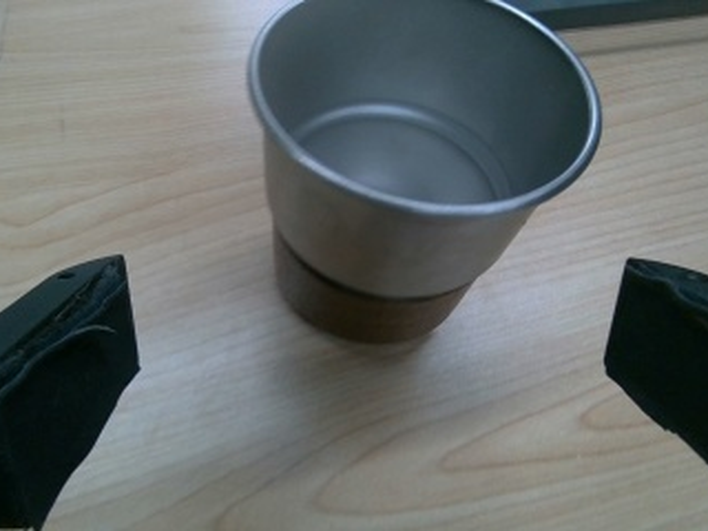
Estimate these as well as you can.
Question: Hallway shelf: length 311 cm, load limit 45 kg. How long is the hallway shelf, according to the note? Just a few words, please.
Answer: 311 cm

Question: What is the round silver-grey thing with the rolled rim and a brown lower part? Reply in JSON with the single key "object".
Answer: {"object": "cup"}

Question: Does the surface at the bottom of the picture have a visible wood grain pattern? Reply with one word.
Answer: Yes

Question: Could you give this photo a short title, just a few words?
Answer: Metal cup between gripper fingers

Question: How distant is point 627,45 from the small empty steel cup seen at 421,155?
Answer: ~193 mm

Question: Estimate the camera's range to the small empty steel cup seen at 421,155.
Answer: ~152 mm

